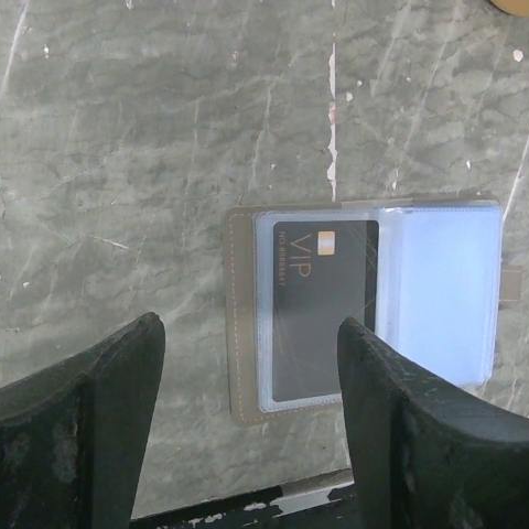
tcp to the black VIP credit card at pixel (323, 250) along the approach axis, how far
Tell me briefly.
Roughly 6.6 cm ahead of the tips.
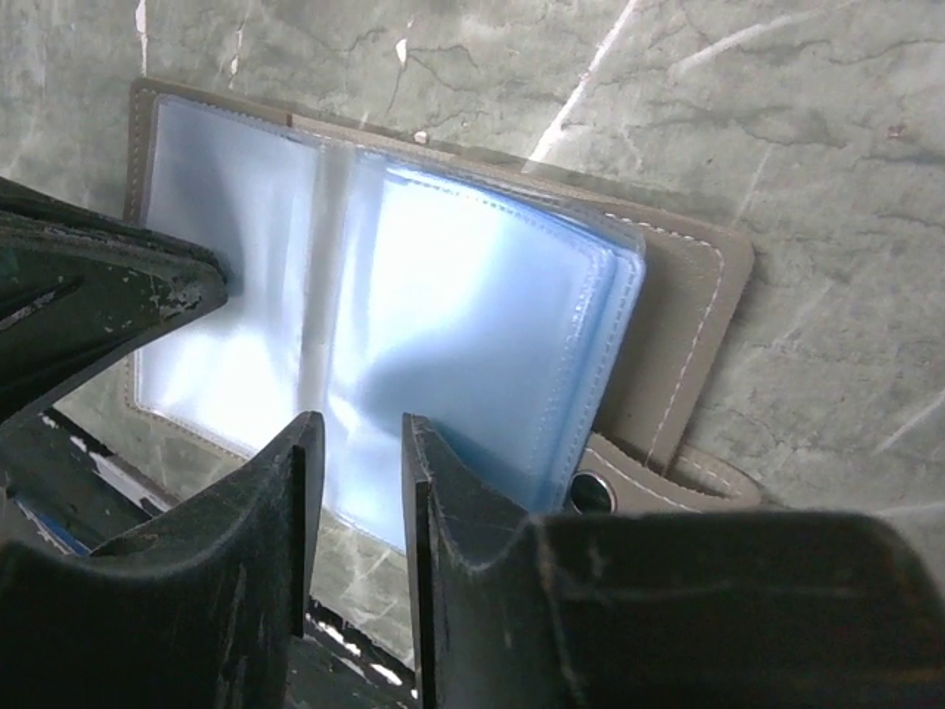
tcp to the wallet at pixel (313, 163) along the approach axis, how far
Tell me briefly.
Roughly 5.0 cm ahead of the tips.
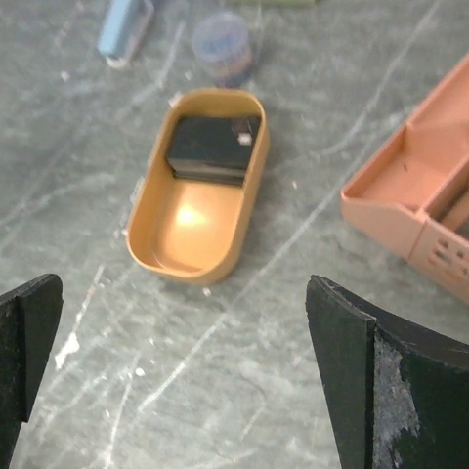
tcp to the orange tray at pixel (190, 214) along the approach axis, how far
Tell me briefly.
Roughly 20.6 cm ahead of the tips.
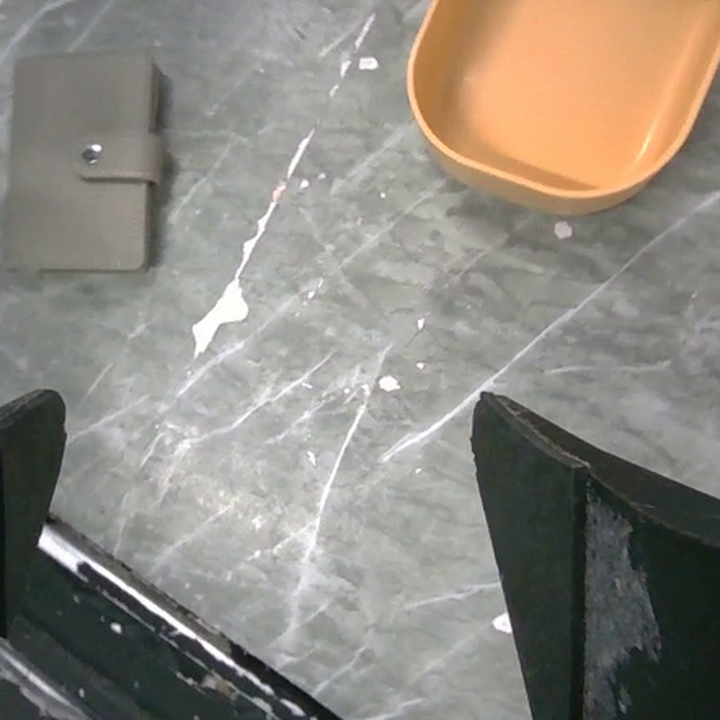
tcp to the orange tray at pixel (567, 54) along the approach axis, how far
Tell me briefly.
Roughly 19.0 cm ahead of the tips.
